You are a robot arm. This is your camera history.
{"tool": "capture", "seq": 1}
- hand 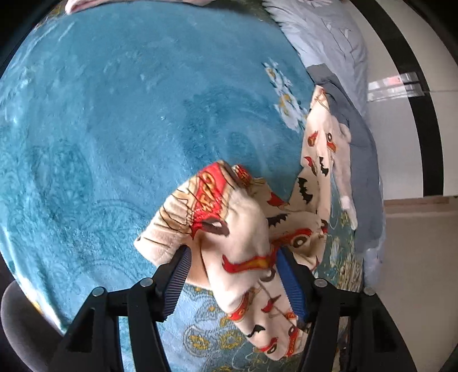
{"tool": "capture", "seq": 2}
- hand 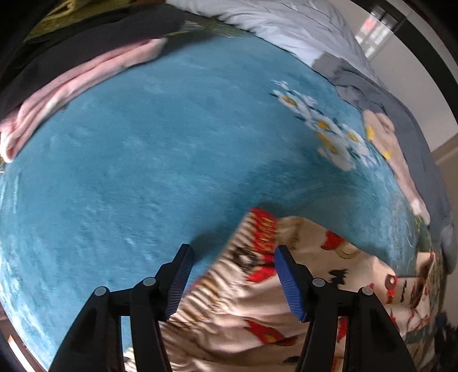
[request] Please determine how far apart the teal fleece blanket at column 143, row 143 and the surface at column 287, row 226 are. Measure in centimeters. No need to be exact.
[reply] Approx. 14 cm.
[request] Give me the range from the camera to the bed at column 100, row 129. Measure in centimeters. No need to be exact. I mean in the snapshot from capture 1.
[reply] Approx. 12 cm.
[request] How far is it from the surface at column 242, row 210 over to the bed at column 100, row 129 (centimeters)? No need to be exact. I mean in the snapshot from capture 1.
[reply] Approx. 15 cm.
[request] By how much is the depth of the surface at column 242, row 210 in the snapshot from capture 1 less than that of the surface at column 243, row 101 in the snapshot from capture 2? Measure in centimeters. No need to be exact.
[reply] 7 cm.
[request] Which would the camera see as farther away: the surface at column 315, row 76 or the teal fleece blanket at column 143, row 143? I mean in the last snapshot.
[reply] The surface at column 315, row 76.
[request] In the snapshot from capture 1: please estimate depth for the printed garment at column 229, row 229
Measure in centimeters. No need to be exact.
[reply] Approx. 13 cm.
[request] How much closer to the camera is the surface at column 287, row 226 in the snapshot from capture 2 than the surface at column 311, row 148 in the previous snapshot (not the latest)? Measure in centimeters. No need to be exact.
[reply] 20 cm.
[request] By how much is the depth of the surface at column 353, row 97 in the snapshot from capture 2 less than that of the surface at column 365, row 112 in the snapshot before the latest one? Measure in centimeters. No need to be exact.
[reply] 48 cm.
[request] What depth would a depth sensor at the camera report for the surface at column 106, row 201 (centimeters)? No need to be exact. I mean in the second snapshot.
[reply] Approx. 11 cm.
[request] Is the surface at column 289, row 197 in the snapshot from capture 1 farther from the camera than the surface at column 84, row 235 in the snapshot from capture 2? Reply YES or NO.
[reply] YES.
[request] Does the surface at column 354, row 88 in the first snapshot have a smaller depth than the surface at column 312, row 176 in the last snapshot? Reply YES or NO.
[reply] NO.
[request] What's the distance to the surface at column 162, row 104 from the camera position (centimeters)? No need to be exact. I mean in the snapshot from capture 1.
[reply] Approx. 16 cm.
